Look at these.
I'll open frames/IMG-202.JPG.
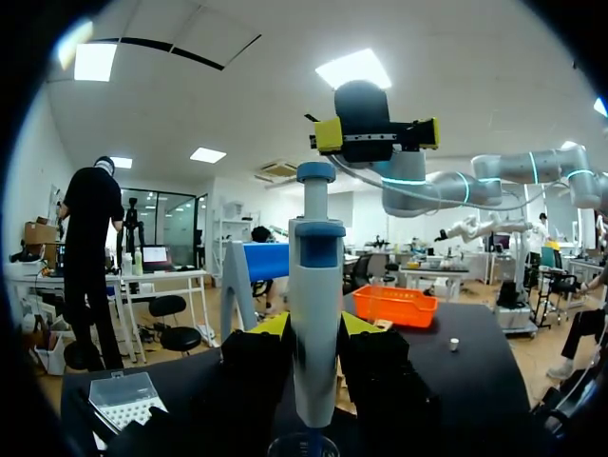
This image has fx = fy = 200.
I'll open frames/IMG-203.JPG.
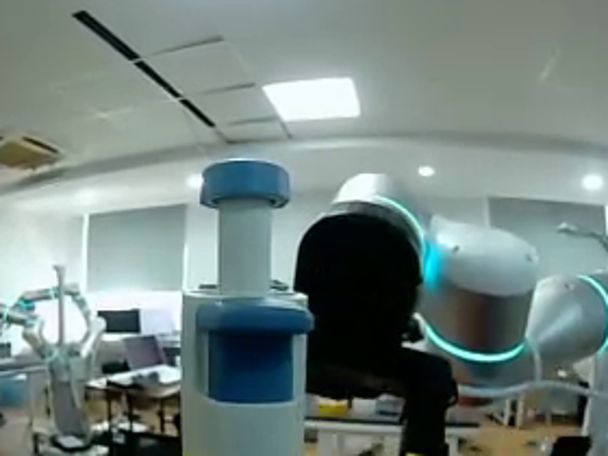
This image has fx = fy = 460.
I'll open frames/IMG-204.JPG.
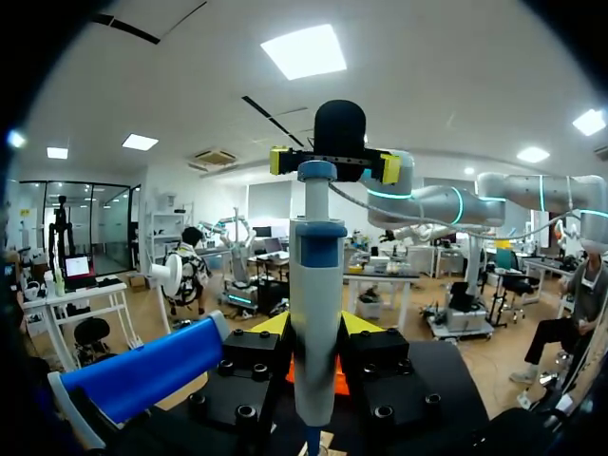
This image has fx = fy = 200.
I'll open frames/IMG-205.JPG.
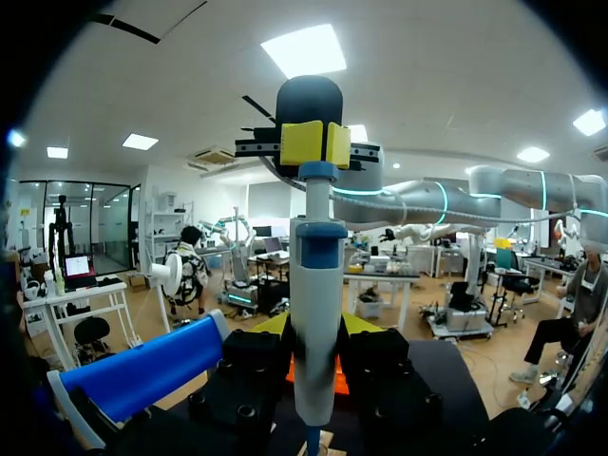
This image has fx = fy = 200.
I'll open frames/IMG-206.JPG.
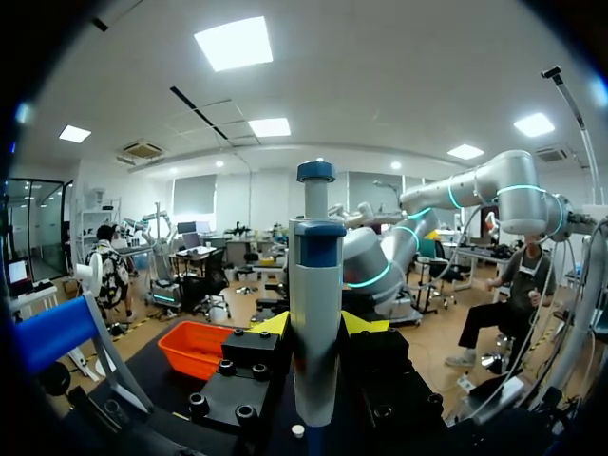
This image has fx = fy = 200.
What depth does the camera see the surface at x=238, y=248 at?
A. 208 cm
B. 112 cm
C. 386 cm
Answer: C. 386 cm
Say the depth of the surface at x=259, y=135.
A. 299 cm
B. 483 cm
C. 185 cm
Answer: A. 299 cm
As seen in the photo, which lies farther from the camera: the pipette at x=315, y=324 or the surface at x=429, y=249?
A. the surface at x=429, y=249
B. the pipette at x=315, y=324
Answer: A. the surface at x=429, y=249
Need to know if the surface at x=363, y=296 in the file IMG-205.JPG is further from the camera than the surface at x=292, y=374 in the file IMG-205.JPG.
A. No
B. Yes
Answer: B. Yes
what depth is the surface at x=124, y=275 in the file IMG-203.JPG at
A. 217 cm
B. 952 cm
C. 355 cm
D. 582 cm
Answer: D. 582 cm
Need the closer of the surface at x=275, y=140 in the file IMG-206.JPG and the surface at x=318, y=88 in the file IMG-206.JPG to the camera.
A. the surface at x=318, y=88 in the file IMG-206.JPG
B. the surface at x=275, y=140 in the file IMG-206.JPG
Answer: A. the surface at x=318, y=88 in the file IMG-206.JPG
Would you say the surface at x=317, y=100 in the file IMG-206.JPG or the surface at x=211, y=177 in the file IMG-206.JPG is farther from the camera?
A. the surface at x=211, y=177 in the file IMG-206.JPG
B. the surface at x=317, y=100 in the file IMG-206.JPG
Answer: A. the surface at x=211, y=177 in the file IMG-206.JPG
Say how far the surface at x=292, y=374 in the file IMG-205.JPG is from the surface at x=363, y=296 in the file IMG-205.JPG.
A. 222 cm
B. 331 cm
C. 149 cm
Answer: A. 222 cm
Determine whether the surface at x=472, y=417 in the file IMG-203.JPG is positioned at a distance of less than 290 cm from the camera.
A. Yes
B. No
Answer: A. Yes
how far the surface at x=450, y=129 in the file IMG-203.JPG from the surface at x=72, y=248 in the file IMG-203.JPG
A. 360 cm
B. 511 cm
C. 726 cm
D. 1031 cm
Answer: B. 511 cm
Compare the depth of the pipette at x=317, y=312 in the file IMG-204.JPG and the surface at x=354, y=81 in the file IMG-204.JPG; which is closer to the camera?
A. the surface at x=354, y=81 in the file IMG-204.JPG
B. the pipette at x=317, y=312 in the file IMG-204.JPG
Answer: B. the pipette at x=317, y=312 in the file IMG-204.JPG
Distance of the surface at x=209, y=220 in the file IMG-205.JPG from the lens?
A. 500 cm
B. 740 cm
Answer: A. 500 cm
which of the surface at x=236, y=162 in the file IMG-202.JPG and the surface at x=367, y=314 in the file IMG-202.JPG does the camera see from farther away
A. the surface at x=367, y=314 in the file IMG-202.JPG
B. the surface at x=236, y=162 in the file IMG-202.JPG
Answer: B. the surface at x=236, y=162 in the file IMG-202.JPG
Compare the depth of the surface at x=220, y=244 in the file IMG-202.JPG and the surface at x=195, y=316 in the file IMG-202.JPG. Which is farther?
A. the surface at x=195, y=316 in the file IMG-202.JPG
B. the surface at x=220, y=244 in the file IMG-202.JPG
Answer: B. the surface at x=220, y=244 in the file IMG-202.JPG
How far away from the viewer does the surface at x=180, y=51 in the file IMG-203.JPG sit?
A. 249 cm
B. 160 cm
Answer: A. 249 cm
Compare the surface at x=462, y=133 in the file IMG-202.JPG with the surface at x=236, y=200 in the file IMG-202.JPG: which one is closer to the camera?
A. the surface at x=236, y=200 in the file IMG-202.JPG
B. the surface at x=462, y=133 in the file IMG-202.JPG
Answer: B. the surface at x=462, y=133 in the file IMG-202.JPG
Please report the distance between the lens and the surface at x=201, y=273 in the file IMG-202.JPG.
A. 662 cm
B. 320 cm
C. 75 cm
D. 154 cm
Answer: D. 154 cm
